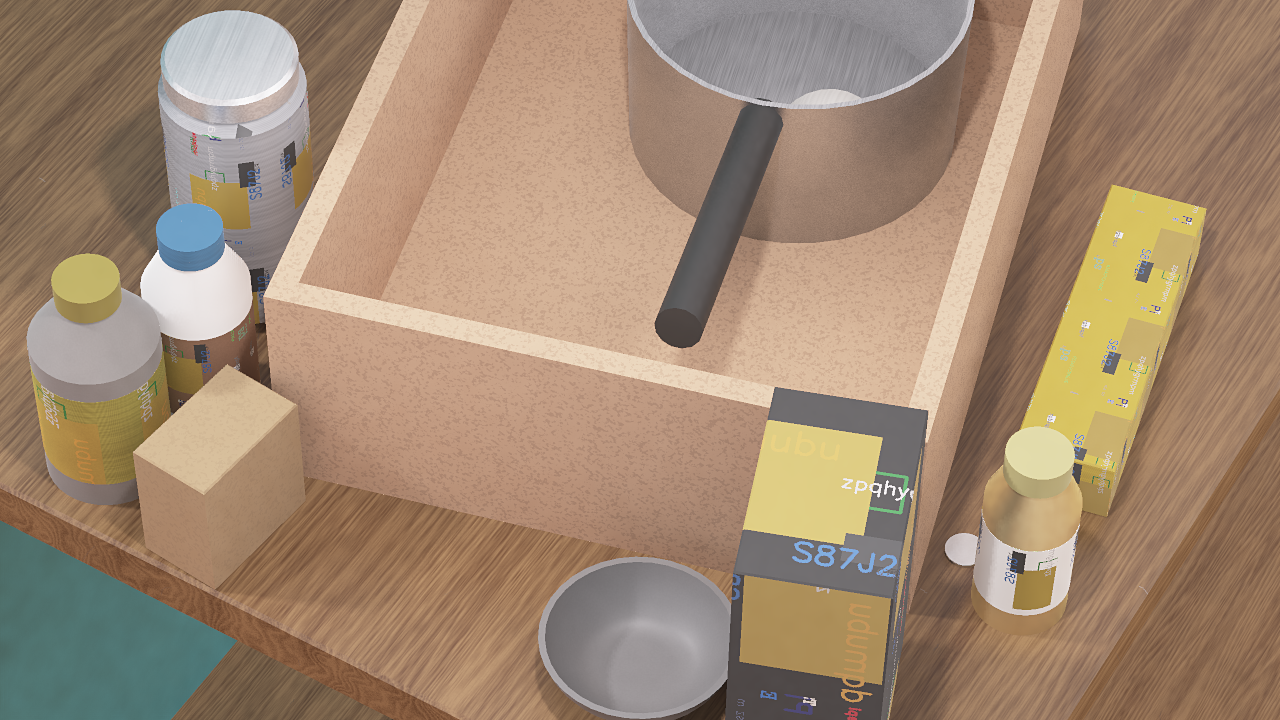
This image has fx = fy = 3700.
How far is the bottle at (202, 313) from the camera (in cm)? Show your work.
True size ≈ 8.2 cm
Opposite edges: (176, 206), (217, 372)
Size in pixels = sqrt((217 - 176)^2 + (372 - 206)^2) = 171 px
Distance from the camera = focal length * true size / size in pixels = 3700 * 8.2 / 171 = 177.4 cm
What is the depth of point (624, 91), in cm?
188.6
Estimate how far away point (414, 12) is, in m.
1.753
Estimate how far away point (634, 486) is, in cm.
165.7
